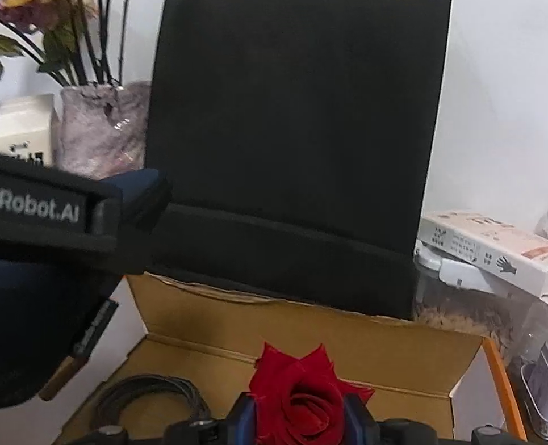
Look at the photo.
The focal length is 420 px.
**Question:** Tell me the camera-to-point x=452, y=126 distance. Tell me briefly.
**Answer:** Around 382 millimetres.

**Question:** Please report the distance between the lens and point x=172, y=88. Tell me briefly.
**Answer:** Around 358 millimetres.

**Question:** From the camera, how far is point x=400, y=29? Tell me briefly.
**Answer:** Approximately 271 millimetres.

